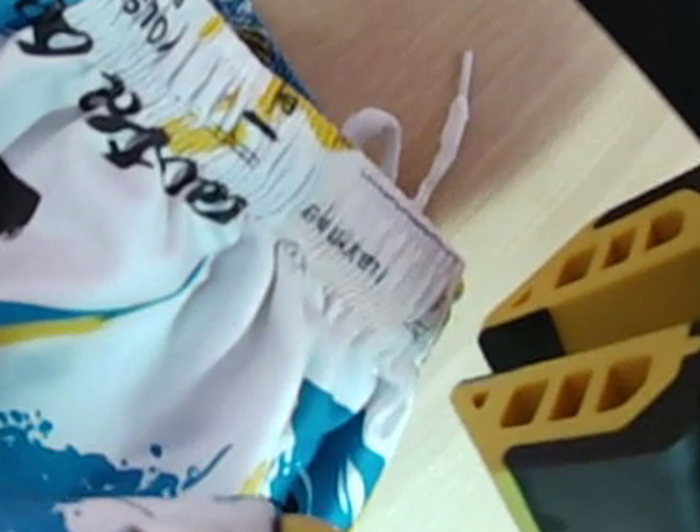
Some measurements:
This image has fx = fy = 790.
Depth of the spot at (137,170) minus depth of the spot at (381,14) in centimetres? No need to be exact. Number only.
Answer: -5
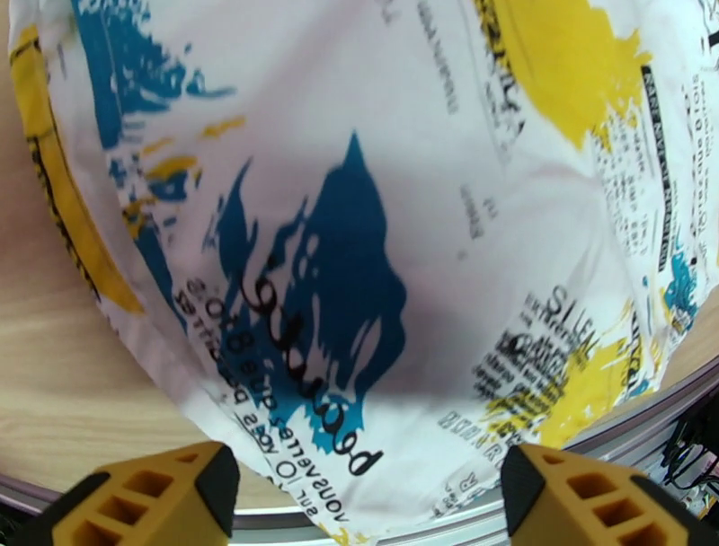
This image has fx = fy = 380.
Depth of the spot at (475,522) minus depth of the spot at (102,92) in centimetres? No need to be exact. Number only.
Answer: 11
